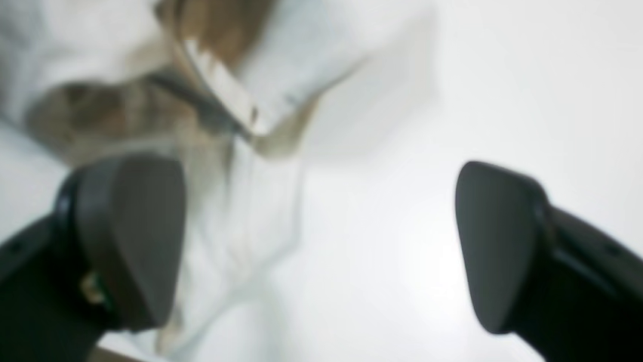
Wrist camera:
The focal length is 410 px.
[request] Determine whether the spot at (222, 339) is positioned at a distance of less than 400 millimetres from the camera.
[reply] Yes
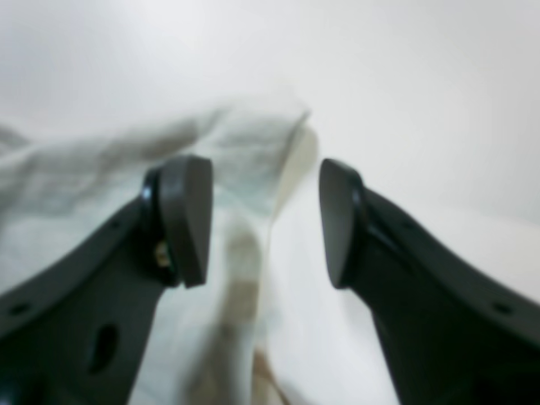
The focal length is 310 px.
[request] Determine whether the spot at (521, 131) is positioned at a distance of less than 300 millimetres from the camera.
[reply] Yes
